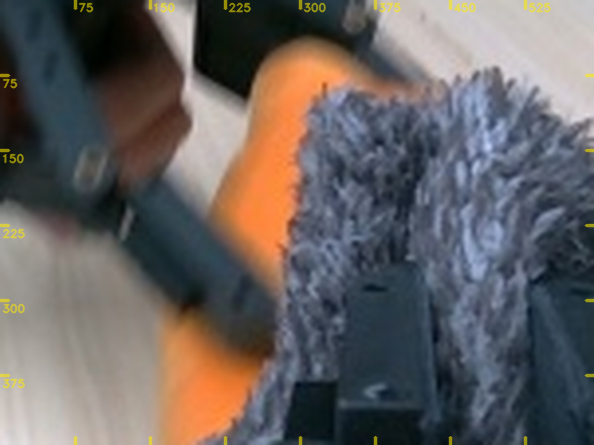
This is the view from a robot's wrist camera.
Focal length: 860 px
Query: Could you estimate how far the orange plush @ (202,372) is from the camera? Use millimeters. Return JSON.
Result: {"estimate_mm": 145}
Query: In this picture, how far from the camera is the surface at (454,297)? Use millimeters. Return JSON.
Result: {"estimate_mm": 89}
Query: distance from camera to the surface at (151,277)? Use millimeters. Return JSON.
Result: {"estimate_mm": 161}
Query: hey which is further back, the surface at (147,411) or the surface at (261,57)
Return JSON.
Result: {"estimate": "surface at (147,411)"}
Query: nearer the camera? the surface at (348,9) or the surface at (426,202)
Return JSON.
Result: {"estimate": "surface at (426,202)"}
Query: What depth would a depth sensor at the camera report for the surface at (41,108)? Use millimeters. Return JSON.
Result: {"estimate_mm": 167}
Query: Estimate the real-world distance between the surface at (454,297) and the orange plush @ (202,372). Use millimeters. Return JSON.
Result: {"estimate_mm": 67}
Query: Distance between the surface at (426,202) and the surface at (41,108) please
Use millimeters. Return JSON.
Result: {"estimate_mm": 95}
